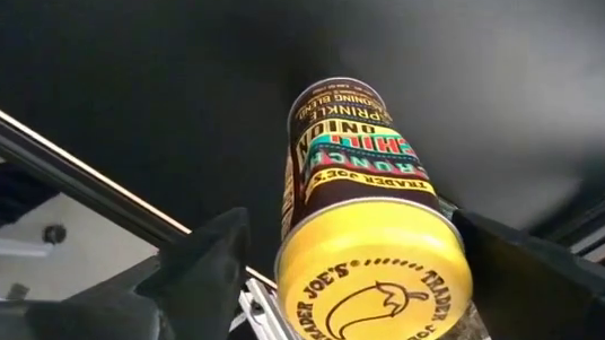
Distance between end-effector fingertips and the yellow-topped jar at x=371, y=284?
A. 6 centimeters
B. 12 centimeters
C. 25 centimeters
D. 3 centimeters
=> D
